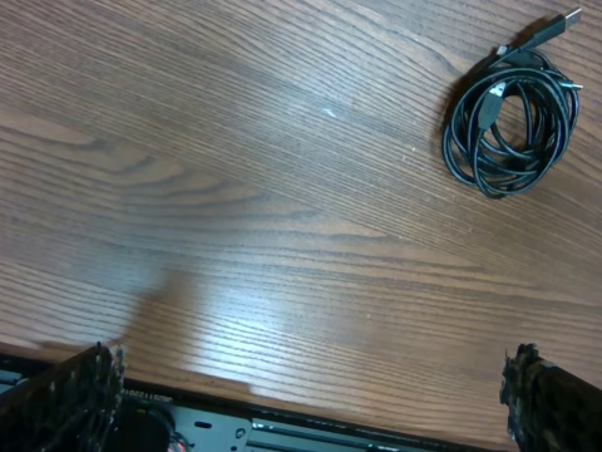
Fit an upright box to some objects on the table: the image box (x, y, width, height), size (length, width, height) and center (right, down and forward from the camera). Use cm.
black object: [443, 9, 139, 189], [14.4, 10.6, 3.4], [18.4, -9.5, 33.5] cm

